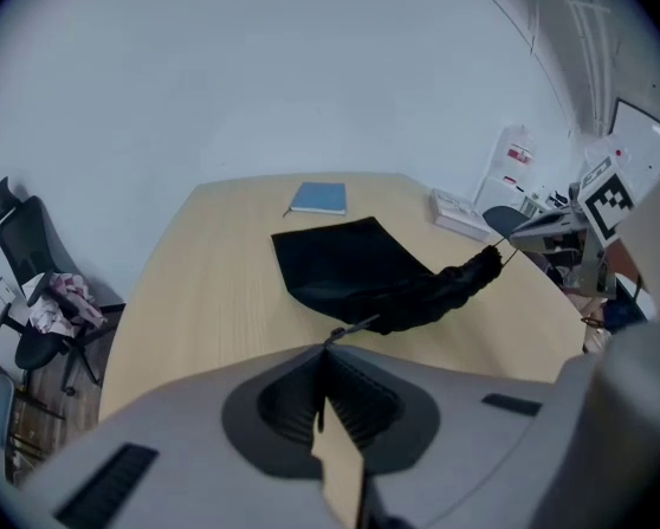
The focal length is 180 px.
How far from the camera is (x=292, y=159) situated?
2.248ft

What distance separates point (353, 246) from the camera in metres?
0.355

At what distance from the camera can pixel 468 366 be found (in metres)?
0.196

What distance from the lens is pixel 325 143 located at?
0.683 metres

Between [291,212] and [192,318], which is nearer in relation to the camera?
[192,318]

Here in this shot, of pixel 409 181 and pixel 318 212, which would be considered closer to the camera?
pixel 318 212

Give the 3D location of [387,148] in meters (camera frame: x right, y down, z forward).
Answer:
(0.291, -0.575, 0.774)

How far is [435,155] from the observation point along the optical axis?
2.860 ft

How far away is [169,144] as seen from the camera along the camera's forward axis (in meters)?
0.453

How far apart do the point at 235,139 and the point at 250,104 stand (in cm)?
14.2

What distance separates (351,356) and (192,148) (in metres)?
0.844

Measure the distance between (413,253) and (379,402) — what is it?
1.125ft

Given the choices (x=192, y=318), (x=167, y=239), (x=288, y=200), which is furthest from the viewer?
(x=288, y=200)

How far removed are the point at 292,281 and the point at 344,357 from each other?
20.2 cm

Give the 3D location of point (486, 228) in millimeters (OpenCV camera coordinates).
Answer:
(446, -97, 412)

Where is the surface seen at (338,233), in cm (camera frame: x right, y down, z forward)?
(2.0, -6.7, 38.5)

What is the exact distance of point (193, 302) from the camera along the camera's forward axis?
8.90 inches

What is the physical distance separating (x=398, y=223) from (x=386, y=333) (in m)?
0.317

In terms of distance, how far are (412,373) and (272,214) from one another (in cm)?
44.1

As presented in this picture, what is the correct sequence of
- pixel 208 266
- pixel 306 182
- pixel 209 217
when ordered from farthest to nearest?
1. pixel 306 182
2. pixel 209 217
3. pixel 208 266

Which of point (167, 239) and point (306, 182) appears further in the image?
point (306, 182)

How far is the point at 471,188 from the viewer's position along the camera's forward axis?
114.2 cm

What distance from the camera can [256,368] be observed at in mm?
72
